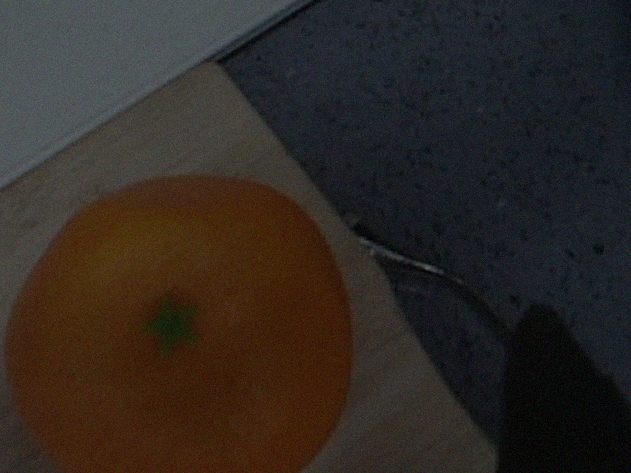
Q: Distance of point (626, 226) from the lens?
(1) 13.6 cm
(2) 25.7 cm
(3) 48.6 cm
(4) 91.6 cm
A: 2
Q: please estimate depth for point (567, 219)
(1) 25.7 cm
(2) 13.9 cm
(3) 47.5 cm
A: 1
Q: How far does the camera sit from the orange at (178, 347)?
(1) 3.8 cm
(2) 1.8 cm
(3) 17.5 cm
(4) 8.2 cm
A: 3
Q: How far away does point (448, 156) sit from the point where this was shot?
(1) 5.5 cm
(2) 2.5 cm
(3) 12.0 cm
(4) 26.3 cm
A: 4
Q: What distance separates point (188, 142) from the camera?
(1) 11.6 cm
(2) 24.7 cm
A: 2
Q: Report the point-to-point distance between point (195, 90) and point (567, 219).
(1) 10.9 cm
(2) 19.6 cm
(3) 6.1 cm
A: 1
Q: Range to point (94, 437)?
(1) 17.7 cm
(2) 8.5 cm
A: 1
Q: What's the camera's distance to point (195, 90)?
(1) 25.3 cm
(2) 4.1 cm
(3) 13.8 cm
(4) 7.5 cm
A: 1
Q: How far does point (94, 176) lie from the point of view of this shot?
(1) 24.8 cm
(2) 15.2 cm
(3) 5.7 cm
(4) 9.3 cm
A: 1
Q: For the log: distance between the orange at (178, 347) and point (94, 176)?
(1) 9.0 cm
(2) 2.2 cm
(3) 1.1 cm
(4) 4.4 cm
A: 1
